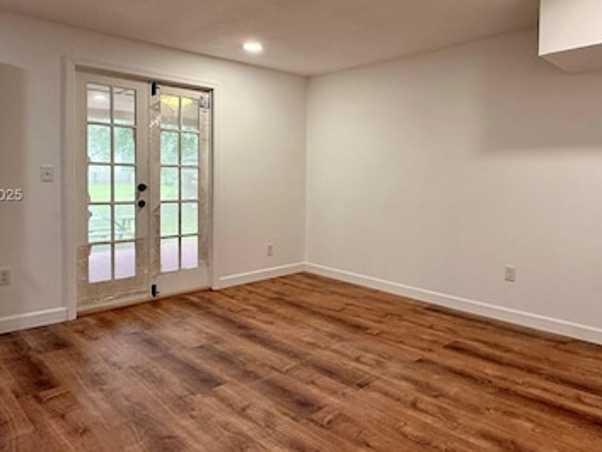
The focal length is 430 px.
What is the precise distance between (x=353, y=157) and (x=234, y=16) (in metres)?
2.01

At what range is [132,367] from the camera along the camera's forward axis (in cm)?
286

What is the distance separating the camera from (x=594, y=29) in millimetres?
2222

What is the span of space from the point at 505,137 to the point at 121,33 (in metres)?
3.30

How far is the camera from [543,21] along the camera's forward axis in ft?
8.00

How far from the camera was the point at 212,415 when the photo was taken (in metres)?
2.30

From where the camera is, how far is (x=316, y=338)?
3.23 meters

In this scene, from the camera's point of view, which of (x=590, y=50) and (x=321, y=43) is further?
(x=321, y=43)

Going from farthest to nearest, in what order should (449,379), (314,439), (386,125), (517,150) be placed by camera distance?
(386,125) → (517,150) → (449,379) → (314,439)

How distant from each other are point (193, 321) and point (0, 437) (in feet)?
5.18

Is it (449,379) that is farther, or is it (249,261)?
(249,261)

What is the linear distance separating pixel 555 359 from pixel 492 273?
925 mm

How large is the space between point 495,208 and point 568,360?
50.3 inches

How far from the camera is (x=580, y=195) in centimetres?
295

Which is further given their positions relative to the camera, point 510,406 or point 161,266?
point 161,266

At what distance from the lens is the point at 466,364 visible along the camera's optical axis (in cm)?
273

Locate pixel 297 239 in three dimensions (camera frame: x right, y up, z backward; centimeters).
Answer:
(0, -14, -529)

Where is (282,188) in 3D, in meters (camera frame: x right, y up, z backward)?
(-0.18, 0.46, -5.06)

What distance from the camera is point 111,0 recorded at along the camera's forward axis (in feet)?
9.84

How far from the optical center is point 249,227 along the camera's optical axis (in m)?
4.83

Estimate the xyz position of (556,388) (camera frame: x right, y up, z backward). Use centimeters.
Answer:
(147, -92, -238)

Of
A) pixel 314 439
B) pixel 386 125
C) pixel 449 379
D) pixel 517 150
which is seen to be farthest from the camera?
pixel 386 125

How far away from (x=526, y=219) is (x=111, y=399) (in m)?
3.05
